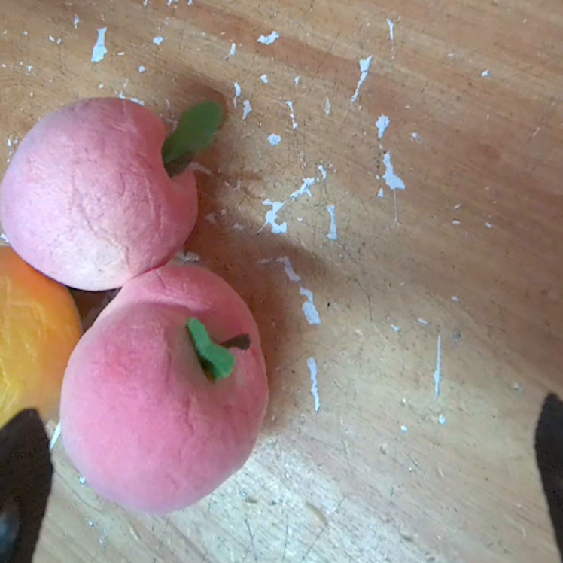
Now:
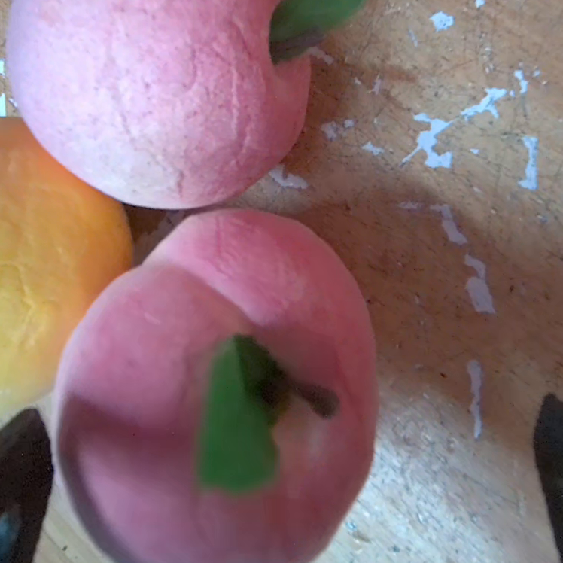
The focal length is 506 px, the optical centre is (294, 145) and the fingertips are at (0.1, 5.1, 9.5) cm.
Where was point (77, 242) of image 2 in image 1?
[39, 339]
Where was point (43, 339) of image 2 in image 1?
[15, 404]
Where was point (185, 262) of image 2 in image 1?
[143, 298]
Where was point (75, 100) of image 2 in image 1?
[58, 220]
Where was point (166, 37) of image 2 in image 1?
[104, 170]
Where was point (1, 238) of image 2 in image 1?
out of view
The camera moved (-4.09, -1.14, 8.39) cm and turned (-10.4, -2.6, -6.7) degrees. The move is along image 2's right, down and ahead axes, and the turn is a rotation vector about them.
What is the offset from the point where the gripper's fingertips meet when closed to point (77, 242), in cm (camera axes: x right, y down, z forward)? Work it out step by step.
Match in image 1: (39, 339)
Lens distortion: small, but non-square pixels can throw off triangulation
Estimated depth ≈ 12.7 cm
Right of the camera = (x − centre x) × depth ÷ focal length = (77 − 294) × 12.7 ÷ 506 = -5.4 cm
Down from the camera = (y − centre y) × depth ÷ focal length = (242 − 145) × 12.7 ÷ 506 = 2.4 cm
From the fingertips = (right, down, depth) − fingertips = (-5.4, 2.4, 12.7) − (0.1, 5.1, 9.5) = (-5.5, -2.7, 3.2) cm
Between the fingers? no
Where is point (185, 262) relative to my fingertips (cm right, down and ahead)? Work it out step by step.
Match in image 1: (143, 298)
Lens distortion: small, but non-square pixels can throw off triangulation
Estimated depth ≈ 10.2 cm
Right of the camera ≈ -2.2 cm
Down from the camera ≈ 2.2 cm
From the fingertips = (right, down, depth) − fingertips = (-2.2, 2.2, 10.2) − (0.1, 5.1, 9.5) = (-2.3, -2.9, 0.7) cm
Between the fingers? no
